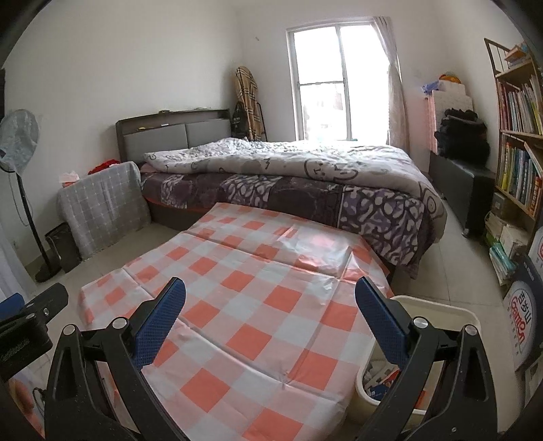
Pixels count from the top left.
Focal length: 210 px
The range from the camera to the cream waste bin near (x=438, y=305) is 0.28 metres.
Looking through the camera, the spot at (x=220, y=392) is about 0.21 metres away.
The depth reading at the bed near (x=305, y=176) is 0.78 metres.
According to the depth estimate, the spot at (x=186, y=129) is 1.97 metres from the camera.
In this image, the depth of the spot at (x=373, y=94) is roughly 2.02 metres.
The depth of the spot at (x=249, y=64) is 2.53 metres.
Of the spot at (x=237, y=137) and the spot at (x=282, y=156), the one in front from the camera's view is the spot at (x=282, y=156).
